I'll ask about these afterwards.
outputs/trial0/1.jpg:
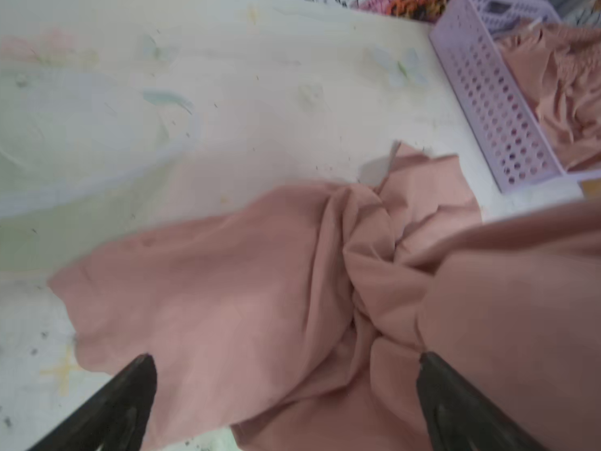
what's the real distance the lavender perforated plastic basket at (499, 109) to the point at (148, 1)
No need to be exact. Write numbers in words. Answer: Fifty-one centimetres
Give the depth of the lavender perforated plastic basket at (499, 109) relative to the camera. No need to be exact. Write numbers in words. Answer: Forty-two centimetres
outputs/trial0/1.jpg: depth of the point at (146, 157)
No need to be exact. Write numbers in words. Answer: Twenty-seven centimetres
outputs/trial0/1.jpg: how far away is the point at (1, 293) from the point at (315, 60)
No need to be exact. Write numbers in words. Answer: Forty-one centimetres
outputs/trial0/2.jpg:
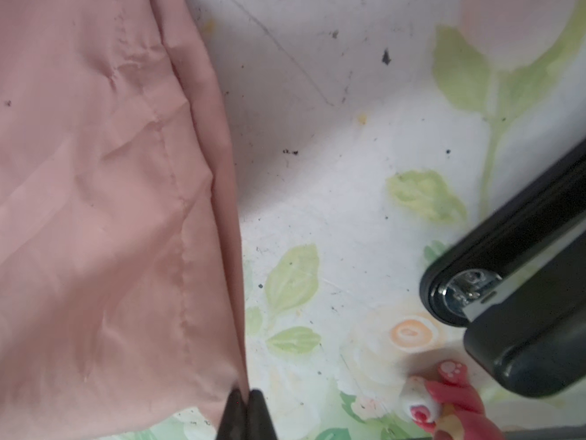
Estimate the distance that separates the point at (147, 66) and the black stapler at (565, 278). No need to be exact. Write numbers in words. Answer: Twenty centimetres
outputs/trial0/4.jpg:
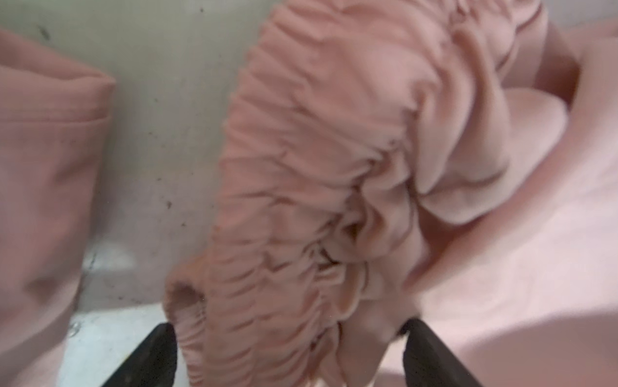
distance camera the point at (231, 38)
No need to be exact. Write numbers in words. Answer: Nine centimetres
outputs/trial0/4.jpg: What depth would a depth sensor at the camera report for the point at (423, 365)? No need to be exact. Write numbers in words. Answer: Nine centimetres
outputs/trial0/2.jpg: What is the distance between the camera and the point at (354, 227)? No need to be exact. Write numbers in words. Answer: Eighteen centimetres
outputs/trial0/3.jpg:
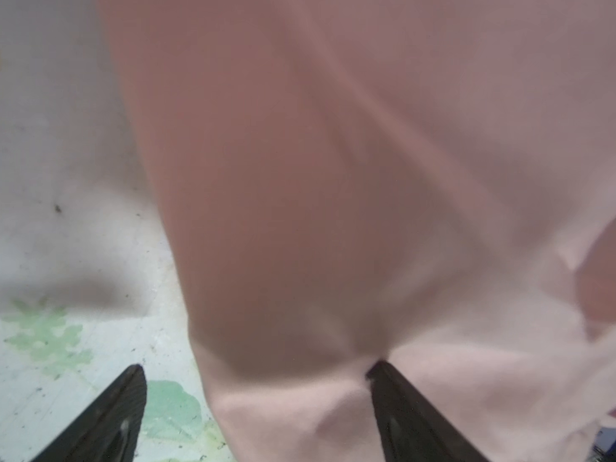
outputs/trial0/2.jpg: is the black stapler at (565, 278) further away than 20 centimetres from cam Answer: No
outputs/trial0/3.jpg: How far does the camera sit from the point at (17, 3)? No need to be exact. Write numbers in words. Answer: Six centimetres
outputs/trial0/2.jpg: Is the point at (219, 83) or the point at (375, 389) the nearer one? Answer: The point at (219, 83)
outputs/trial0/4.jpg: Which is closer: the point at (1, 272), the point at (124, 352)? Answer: The point at (1, 272)
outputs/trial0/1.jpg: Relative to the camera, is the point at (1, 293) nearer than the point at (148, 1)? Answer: Yes
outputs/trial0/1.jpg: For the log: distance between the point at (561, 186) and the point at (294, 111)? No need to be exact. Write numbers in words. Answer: Fifty-one centimetres
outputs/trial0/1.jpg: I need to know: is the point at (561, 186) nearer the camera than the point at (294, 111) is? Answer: No
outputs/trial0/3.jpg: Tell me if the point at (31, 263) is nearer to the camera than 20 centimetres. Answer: Yes
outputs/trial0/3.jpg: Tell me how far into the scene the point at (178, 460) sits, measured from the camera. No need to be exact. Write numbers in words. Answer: Fourteen centimetres
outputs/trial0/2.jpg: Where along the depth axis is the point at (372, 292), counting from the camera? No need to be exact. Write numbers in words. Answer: Nineteen centimetres
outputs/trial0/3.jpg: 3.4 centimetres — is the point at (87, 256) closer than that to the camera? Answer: No
